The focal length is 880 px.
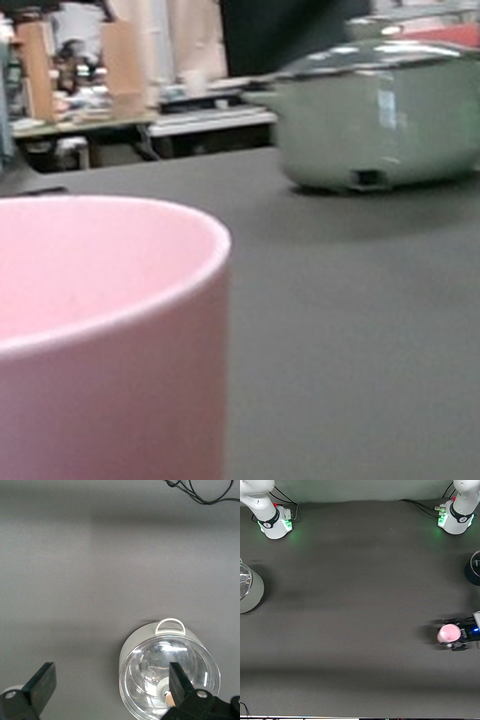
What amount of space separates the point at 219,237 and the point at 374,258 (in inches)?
25.08

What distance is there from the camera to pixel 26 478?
3.24 inches

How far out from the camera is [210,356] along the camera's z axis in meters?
0.10

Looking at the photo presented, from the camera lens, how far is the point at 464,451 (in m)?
0.40

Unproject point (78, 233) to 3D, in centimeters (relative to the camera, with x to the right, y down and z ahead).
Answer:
(-2.5, -0.1, 13.7)

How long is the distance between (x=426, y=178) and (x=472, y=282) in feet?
1.28

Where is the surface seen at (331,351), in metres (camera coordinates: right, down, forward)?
(0.049, 0.063, 0.531)

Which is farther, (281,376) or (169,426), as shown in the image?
(281,376)

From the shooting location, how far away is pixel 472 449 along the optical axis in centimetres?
39.8

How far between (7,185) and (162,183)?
0.31 meters

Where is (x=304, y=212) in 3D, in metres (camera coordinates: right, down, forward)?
(0.065, -0.030, 0.984)

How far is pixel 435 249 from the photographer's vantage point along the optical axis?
756mm

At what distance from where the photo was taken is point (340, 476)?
0.38 metres

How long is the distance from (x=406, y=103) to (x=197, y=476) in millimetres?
930

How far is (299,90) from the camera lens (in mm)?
1039

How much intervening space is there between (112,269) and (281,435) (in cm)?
30.2

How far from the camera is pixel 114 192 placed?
1300mm

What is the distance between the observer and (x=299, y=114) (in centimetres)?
104.9
